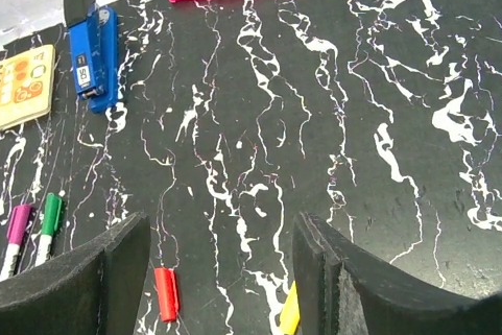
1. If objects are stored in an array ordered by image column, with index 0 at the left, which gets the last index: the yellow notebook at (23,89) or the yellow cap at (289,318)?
The yellow cap
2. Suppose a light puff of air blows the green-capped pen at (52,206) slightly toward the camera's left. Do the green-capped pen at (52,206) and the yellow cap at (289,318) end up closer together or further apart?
Further apart
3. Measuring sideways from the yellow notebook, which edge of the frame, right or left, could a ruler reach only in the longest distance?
Right
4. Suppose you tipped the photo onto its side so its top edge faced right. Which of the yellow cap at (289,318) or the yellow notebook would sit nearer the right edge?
The yellow notebook
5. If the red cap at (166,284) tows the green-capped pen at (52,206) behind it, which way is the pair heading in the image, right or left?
Right
